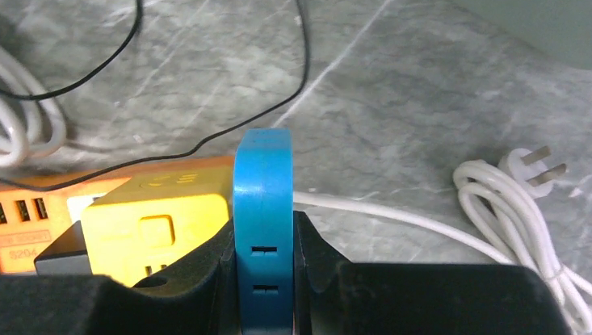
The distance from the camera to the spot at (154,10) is 0.203 meters.
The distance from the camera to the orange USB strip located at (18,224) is 0.185 meters.
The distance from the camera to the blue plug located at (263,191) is 0.099 meters.
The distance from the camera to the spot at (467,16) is 0.228 meters.
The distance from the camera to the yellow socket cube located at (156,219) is 0.126 meters.
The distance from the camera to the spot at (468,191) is 0.240 meters.
